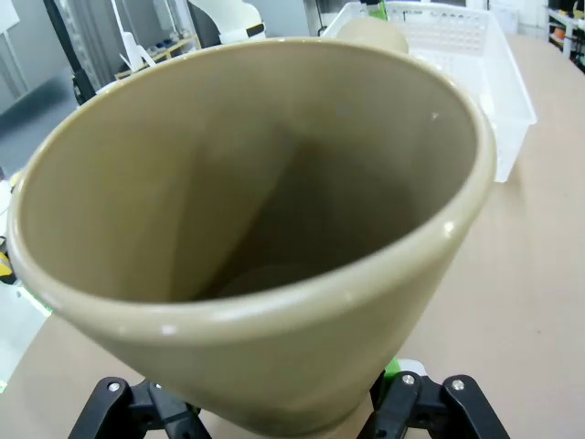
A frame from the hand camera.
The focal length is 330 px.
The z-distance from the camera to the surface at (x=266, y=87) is 105 mm.
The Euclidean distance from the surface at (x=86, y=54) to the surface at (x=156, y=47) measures 725 mm.
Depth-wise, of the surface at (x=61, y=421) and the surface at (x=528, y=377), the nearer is the surface at (x=528, y=377).
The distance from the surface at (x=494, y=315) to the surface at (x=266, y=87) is 179 mm.
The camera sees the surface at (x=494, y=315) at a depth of 173 mm.
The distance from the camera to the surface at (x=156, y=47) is 2545 mm.
